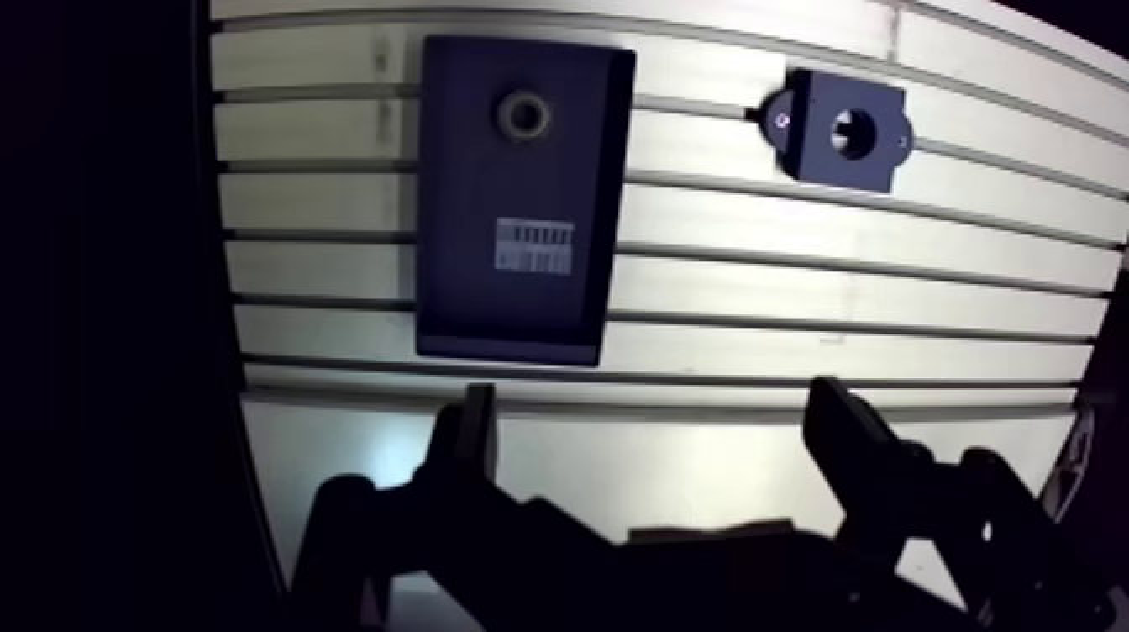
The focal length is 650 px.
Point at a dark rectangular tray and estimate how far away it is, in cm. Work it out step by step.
Location: (511, 311)
Opposite edges: (507, 359), (529, 41)
Span in the image = √((529 − 507)² + (359 − 41)²) = 319 px
Physical span ≈ 20.9 cm
Distance from the camera = focal length × physical span ÷ span in the image = 650 × 20.9 ÷ 319 = 42.6 cm
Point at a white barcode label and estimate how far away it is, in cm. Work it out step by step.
Location: (535, 246)
Opposite edges: (495, 243), (574, 249)
Span in the image = √((574 − 495)² + (249 − 243)²) = 79 px
Physical span ≈ 5.2 cm
Distance from the camera = focal length × physical span ÷ span in the image = 650 × 5.2 ÷ 79 = 42.8 cm
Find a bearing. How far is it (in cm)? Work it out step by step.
Location: (523, 116)
Opposite edges: (498, 106), (548, 126)
Span in the image = √((548 − 498)² + (126 − 106)²) = 54 px
Physical span ≈ 3.3 cm
Distance from the camera = focal length × physical span ÷ span in the image = 650 × 3.3 ÷ 54 = 39.7 cm
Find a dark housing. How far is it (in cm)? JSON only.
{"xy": [845, 133], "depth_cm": 39.8}
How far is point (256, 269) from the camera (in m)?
0.437
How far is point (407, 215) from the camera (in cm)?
42.4
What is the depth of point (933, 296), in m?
0.453
